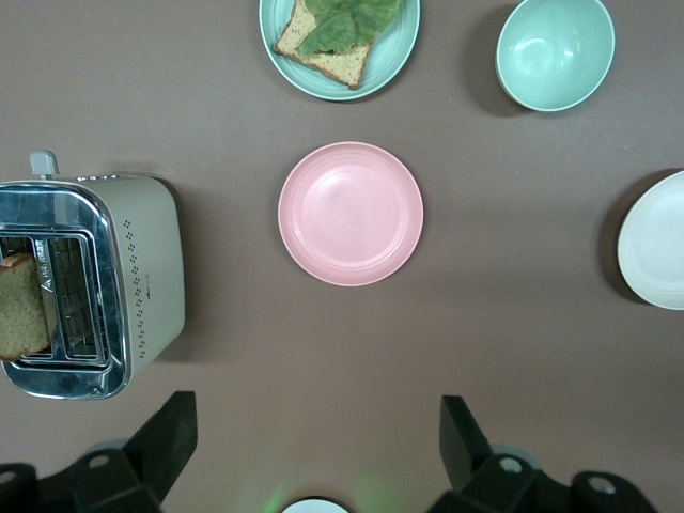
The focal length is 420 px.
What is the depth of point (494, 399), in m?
0.642
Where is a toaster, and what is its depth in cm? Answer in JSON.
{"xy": [100, 235], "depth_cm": 42.7}
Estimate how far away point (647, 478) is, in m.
0.663
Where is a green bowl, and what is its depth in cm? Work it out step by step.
Pixel: (557, 43)
Edges: (496, 55), (612, 55)
Size in the image = 612 − 496 = 116 px
Actual size ≈ 13.5 cm
Depth = focal length × actual size ÷ size in the image = 420 × 13.5 ÷ 116 = 48.9 cm
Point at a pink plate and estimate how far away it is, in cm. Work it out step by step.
Pixel: (350, 207)
Edges: (278, 214), (422, 214)
Size in the image = 422 − 278 = 144 px
Actual size ≈ 19.9 cm
Depth = focal length × actual size ÷ size in the image = 420 × 19.9 ÷ 144 = 58.0 cm
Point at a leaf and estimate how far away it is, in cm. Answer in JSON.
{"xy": [347, 24], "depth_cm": 49.6}
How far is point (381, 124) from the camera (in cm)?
55.6
